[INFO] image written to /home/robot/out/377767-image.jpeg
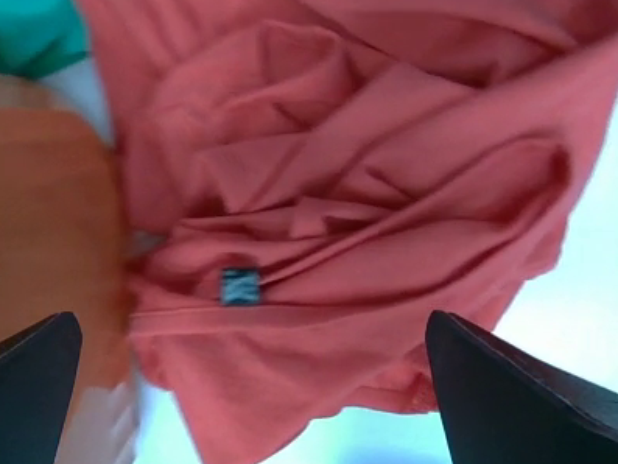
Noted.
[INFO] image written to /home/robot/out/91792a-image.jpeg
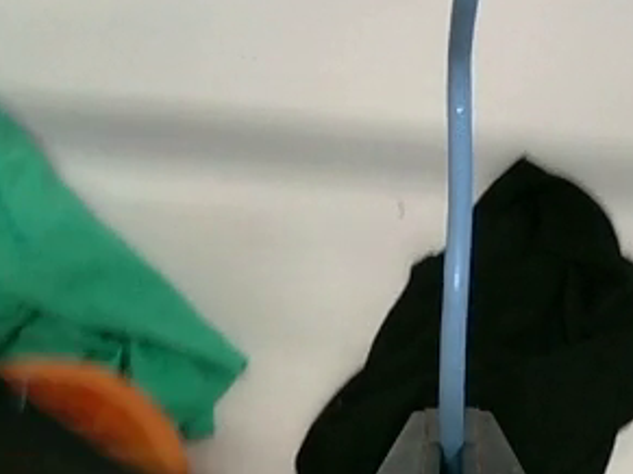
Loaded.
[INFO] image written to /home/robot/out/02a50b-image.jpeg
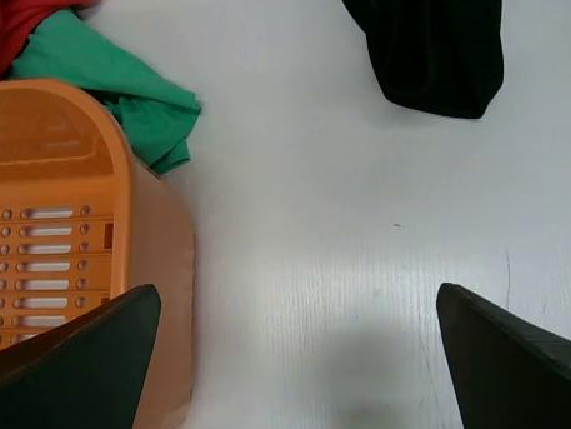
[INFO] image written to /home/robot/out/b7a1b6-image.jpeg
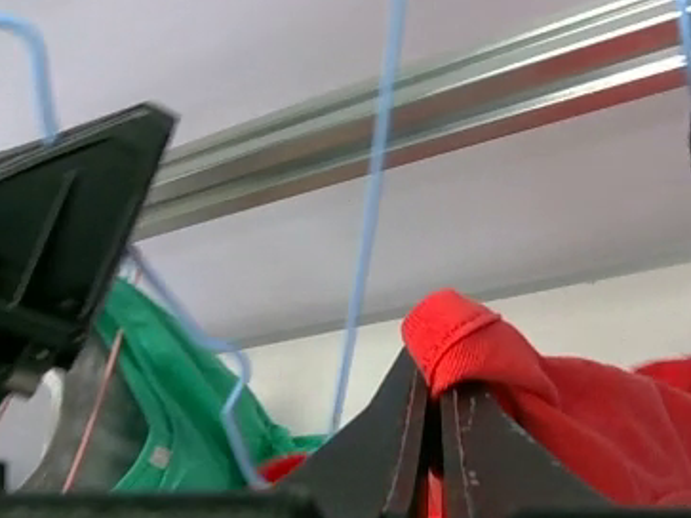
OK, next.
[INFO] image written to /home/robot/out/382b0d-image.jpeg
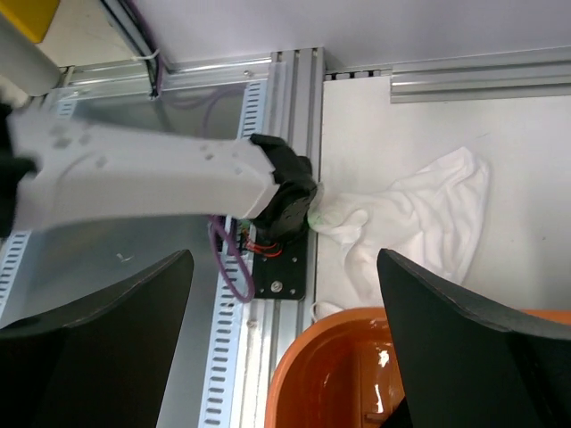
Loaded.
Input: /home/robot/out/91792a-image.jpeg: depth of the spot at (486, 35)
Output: 672mm
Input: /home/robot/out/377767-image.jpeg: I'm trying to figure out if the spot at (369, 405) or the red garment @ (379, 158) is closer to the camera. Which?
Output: The red garment @ (379, 158)
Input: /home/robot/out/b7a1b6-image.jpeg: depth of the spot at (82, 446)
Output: 679mm
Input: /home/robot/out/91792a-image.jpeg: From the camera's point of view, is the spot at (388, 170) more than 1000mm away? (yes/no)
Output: No
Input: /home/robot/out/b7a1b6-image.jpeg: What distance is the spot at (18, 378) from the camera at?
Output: 264mm
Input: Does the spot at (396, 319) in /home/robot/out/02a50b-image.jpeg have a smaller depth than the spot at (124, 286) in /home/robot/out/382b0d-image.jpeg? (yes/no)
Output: No
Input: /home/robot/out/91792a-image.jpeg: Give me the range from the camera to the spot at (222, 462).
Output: 562mm
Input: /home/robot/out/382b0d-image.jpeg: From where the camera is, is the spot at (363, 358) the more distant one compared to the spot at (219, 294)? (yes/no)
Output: No
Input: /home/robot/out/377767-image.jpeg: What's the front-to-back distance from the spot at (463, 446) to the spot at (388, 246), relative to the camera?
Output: 101mm
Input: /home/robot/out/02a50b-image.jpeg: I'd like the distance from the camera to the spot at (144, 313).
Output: 138mm
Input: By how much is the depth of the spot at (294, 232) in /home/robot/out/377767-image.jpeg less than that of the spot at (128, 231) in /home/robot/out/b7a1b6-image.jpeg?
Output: 39mm
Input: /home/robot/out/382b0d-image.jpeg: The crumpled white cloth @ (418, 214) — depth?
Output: 421mm
